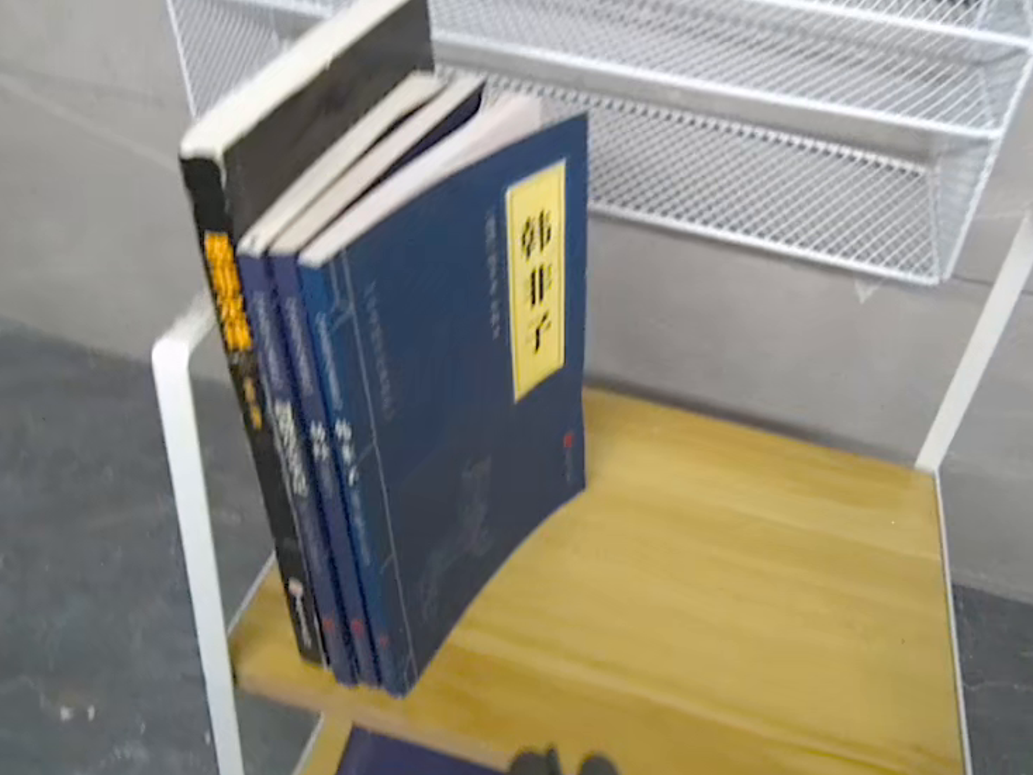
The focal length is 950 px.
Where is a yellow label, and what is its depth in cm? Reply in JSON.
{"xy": [538, 235], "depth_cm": 35.6}
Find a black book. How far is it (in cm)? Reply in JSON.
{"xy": [266, 130], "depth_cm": 28.4}
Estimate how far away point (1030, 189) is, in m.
0.565
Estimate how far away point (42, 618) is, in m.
0.617
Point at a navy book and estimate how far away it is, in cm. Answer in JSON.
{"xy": [445, 282], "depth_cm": 31.7}
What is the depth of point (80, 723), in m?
0.564
